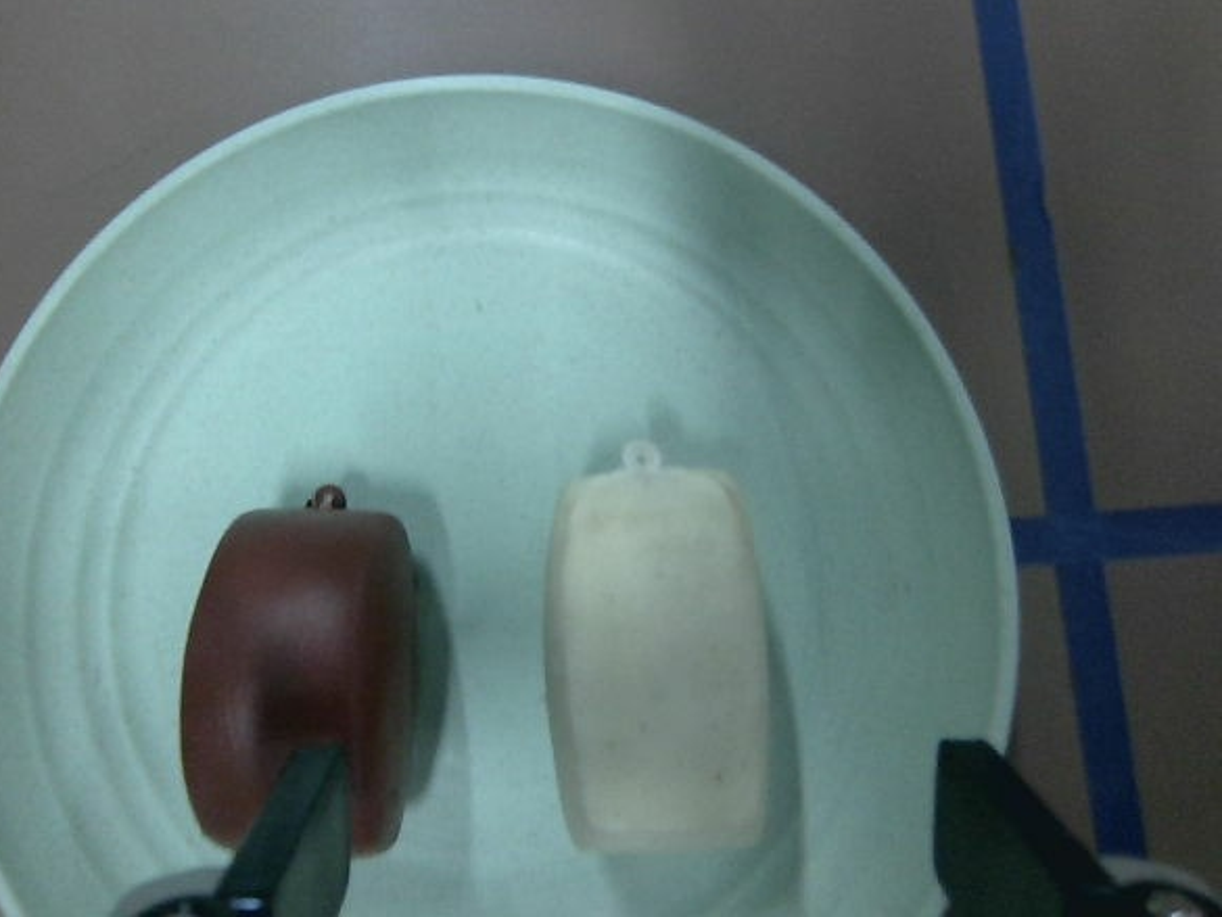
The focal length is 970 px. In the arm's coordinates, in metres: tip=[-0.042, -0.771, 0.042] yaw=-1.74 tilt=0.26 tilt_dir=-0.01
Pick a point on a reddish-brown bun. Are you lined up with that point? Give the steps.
Reddish-brown bun: at (306, 669)
Spot straight below the gripper: (633, 765)
Error right in the picture ≈ -0.055 m
Error up in the picture ≈ 0.016 m
Picture right, in the arm's axes = (cos(yaw), sin(yaw)) = (cos(-1.74), sin(-1.74)) = (-0.168, -0.986)
Picture up, in the arm's axes = (-sin(yaw), cos(yaw)) = (0.986, -0.168)
Move = error right · picture right + error up · picture up = -0.055 · (-0.168, -0.986) + 0.016 · (0.986, -0.168) = (0.025, 0.052) m
Target = tip + move = (-0.042, -0.771) + (0.025, 0.052) = (-0.017, -0.719) m
Length of the move = √(0.025² + 0.052²) = 0.058 m
Lined up (within 0.02 m)? 0.058 ≥ 0.02, so no
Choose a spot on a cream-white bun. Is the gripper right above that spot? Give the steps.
Cream-white bun: at (659, 654)
Spot straight below the gripper: (633, 765)
Error right in the picture ≈ 0.004 m
Error up in the picture ≈ 0.019 m
Picture right, in the arm's axes = (cos(yaw), sin(yaw)) = (cos(-1.74), sin(-1.74)) = (-0.168, -0.986)
Picture up, in the arm's axes = (-sin(yaw), cos(yaw)) = (0.986, -0.168)
Move = error right · picture right + error up · picture up = 0.004 · (-0.168, -0.986) + 0.019 · (0.986, -0.168) = (0.018, -0.007) m
Target = tip + move = (-0.042, -0.771) + (0.018, -0.007) = (-0.024, -0.778) m
Length of the move = √(0.018² + (-0.007)²) = 0.019 m
Lined up (within 0.02 m)? 0.019 < 0.02, so yes
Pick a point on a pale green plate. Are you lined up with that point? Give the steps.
Pale green plate: at (473, 270)
Spot straight below the gripper: (633, 765)
Error right in the picture ≈ -0.033 m
Error up in the picture ≈ 0.096 m
Picture right, in the arm's axes = (cos(yaw), sin(yaw)) = (cos(-1.74), sin(-1.74)) = (-0.168, -0.986)
Picture up, in the arm's axes = (-sin(yaw), cos(yaw)) = (0.986, -0.168)
Move = error right · picture right + error up · picture up = -0.033 · (-0.168, -0.986) + 0.096 · (0.986, -0.168) = (0.100, 0.016) m
Target = tip + move = (-0.042, -0.771) + (0.100, 0.016) = (0.058, -0.755) m
Length of the move = √(0.100² + 0.016²) = 0.101 m
Lined up (within 0.02 m)? 0.101 ≥ 0.02, so no
